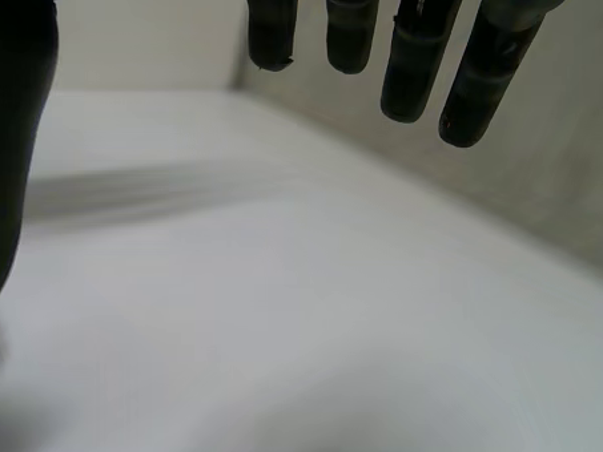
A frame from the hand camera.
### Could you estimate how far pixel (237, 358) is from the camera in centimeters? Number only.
36.0

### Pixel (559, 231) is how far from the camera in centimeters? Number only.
66.8

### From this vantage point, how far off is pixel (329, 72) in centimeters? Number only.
85.7

